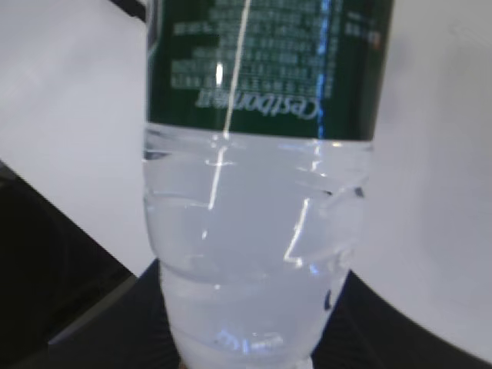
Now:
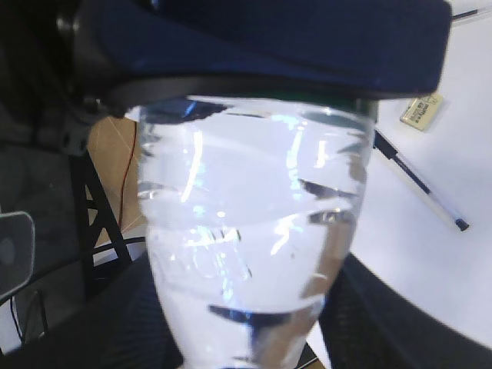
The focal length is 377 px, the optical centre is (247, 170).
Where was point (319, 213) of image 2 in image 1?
moved
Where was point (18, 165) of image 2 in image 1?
out of view
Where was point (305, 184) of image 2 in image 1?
moved
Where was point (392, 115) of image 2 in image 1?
out of view
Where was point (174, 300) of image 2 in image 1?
moved
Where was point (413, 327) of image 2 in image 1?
on the gripper
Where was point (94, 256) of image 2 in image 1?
out of view
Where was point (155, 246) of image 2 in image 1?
moved
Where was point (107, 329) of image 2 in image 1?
on the gripper
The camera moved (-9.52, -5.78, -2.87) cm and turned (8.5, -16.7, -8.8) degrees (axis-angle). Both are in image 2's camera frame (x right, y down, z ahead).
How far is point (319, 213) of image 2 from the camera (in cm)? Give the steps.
Same point in image 1: it moved, so can't triangulate
Depth by eye ~ 7.9 cm
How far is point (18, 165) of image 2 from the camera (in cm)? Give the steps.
Same point in image 1: out of view, so can't triangulate
Depth by eye ~ 46.3 cm
